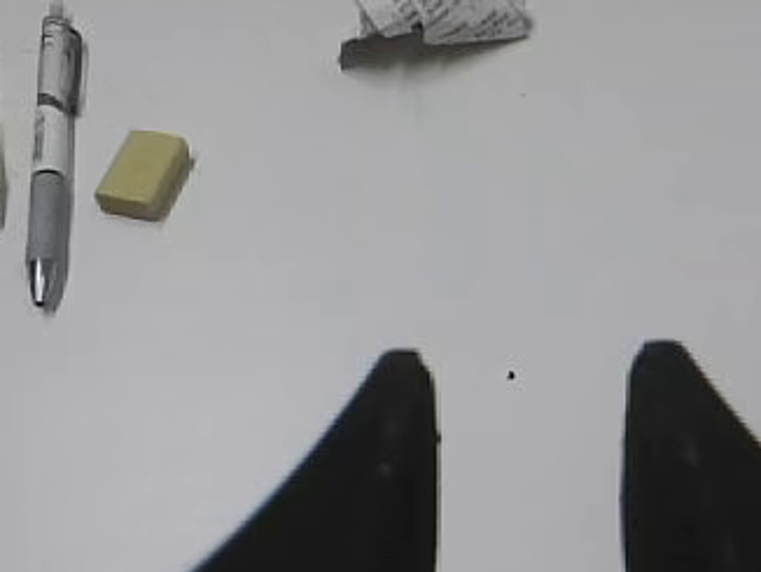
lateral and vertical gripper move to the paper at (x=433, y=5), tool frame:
left by 33 mm and down by 39 mm
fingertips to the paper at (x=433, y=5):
329 mm
